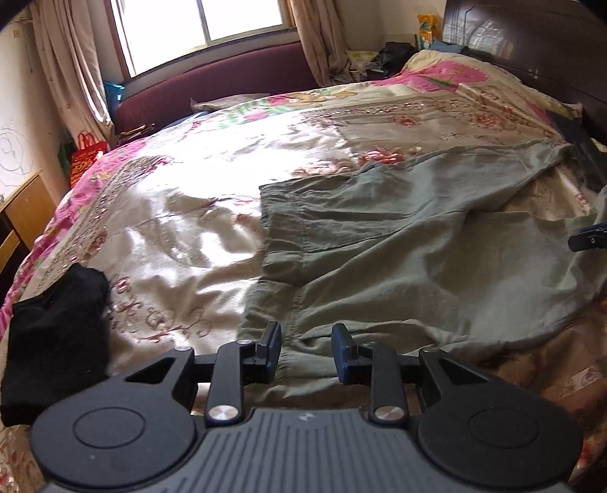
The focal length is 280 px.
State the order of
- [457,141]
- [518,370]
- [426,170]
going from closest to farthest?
[518,370]
[426,170]
[457,141]

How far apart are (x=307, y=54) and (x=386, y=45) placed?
24.17 inches

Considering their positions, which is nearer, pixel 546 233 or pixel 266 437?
pixel 266 437

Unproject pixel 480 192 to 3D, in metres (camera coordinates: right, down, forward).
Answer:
(0.241, -0.097, 0.329)

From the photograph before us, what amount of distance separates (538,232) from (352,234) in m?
0.244

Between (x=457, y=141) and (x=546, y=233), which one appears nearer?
(x=546, y=233)

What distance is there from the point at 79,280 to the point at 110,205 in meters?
0.353

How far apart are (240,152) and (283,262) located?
17.60 inches

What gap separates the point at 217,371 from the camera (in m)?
0.079

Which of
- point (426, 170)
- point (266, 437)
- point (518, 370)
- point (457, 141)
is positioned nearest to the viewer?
point (266, 437)

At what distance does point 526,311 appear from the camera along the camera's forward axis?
0.665ft

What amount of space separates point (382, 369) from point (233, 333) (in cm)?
19.7

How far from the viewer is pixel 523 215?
29.2 centimetres

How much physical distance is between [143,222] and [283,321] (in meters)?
0.342

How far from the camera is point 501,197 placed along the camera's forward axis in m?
0.331

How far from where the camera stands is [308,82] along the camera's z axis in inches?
74.64

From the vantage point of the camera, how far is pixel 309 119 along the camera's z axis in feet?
2.441

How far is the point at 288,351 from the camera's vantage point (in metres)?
0.214

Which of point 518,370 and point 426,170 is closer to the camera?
point 518,370

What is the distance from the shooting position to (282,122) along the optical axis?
76.2cm

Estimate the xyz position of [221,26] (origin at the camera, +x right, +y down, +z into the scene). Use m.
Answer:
(-0.700, -1.970, 1.661)

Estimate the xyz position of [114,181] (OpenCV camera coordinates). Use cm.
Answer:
(-60.1, -25.8, 71.2)

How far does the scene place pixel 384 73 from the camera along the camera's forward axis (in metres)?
1.406
